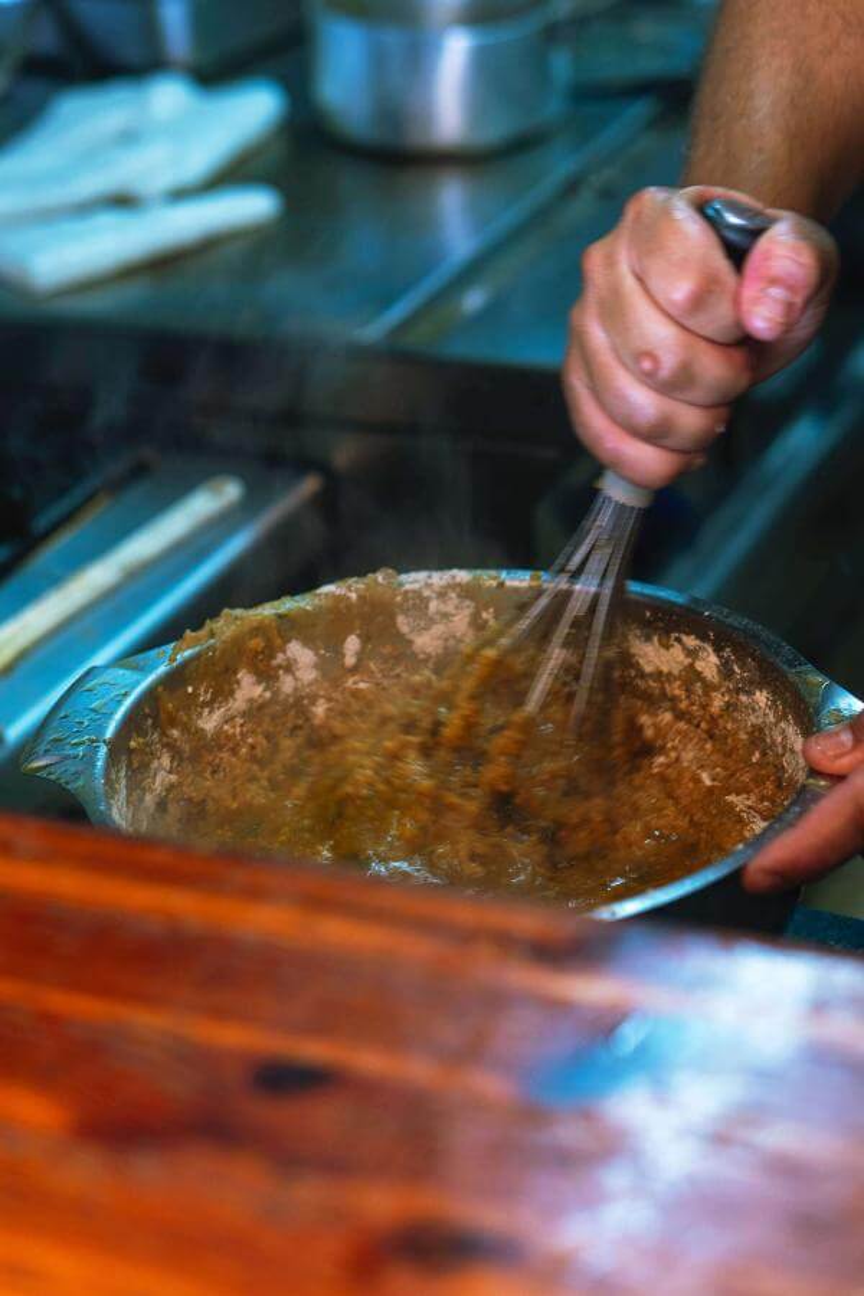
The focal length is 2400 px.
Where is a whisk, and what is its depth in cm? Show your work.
Location: (606, 540)
Edge pixels: (537, 713), (740, 203)
Size in the image = sqrt((740 - 537)^2 + (713 - 203)^2) = 549 px
Real size ≈ 21.3 cm
Distance from the camera = focal length * real size / size in the image = 2400 * 21.3 / 549 = 93.1 cm
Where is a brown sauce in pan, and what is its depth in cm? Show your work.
Location: (457, 761)
Edge pixels: (134, 738), (797, 778)
Size in the image = sqrt((797 - 134)^2 + (778 - 738)^2) = 664 px
Real size ≈ 25.3 cm
Distance from the camera = focal length * real size / size in the image = 2400 * 25.3 / 664 = 91.4 cm
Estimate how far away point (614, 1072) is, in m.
0.580
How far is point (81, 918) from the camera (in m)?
0.620
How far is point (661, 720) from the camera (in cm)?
92.5
